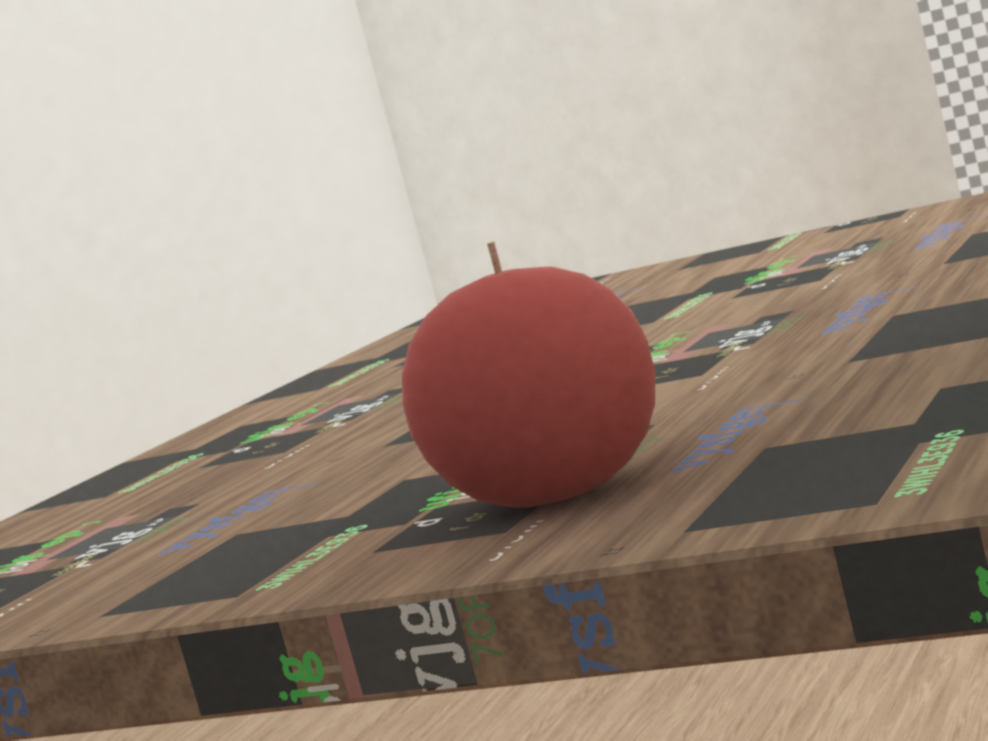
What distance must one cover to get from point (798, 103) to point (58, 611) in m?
3.296

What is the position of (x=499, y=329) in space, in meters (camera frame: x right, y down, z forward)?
(0.002, -0.012, 0.544)

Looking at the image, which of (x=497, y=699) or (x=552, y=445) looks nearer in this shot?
(x=552, y=445)

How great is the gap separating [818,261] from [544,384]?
48.9 centimetres

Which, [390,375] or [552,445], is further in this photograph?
[390,375]

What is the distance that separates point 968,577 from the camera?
1.453 ft

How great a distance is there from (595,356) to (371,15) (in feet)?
13.038

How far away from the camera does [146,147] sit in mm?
3899

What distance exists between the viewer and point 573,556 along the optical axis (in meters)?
0.505

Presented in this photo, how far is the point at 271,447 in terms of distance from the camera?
0.852 metres

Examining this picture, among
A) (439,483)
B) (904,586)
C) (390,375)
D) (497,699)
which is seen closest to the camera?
(904,586)

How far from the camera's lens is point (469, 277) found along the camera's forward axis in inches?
175.00

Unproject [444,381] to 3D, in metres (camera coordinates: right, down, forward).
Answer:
(-0.015, 0.003, 0.548)

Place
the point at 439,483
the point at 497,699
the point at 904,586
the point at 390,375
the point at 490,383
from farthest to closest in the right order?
the point at 497,699, the point at 390,375, the point at 439,483, the point at 490,383, the point at 904,586

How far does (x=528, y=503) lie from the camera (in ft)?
1.853

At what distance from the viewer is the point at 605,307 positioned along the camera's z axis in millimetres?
557

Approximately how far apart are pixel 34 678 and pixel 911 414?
0.944 ft

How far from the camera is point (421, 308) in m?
4.491

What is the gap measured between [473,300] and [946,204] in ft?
2.028

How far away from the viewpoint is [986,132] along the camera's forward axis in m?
3.290

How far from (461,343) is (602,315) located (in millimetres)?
44

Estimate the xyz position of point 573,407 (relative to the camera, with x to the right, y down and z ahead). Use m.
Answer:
(0.024, 0.011, 0.541)

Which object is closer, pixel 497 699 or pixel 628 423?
pixel 628 423
